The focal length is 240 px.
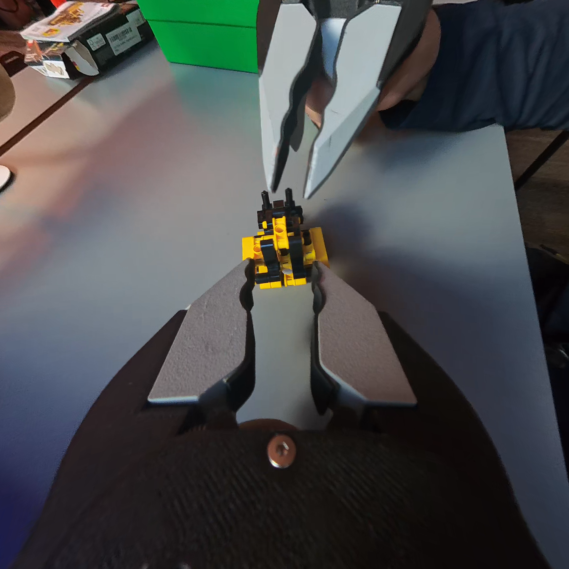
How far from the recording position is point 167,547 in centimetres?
3.8

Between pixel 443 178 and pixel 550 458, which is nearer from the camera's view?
pixel 550 458

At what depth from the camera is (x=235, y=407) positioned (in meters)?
0.075

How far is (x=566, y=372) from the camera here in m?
0.222

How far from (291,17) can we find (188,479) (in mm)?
208

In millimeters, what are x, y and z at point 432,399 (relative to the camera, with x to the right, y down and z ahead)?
(39, 31, 63)

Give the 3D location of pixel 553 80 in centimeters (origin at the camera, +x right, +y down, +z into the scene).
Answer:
(24.7, -18.7, 21.9)

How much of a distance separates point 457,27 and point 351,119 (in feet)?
0.644

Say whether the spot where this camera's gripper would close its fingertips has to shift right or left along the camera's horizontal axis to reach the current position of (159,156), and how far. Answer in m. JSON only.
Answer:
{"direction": "left", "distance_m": 0.146}

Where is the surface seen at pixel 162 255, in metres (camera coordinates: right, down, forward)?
(-0.108, -0.026, 0.212)

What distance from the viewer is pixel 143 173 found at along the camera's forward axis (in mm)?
267

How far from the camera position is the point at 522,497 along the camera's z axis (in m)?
0.122

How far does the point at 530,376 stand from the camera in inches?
5.74

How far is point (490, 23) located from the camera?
20.8 cm

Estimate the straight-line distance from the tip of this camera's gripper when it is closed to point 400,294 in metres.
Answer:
0.093

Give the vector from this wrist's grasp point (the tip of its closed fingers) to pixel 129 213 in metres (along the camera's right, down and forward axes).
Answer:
(-0.155, -0.057, 0.088)

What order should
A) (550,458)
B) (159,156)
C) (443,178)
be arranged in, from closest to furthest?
(550,458), (443,178), (159,156)

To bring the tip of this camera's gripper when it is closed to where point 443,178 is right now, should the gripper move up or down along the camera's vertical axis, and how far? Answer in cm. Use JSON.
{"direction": "up", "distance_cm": 8.6}

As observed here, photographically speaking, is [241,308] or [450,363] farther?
[450,363]

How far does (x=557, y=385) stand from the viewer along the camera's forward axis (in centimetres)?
22.6

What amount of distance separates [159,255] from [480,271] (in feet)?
0.859

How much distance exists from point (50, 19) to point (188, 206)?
1.519 feet

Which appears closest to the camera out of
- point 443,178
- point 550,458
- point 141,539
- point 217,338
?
point 141,539

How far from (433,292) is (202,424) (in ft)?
0.574

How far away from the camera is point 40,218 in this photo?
0.246 metres

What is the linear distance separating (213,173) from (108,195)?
11.4cm

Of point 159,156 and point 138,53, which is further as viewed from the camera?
point 138,53
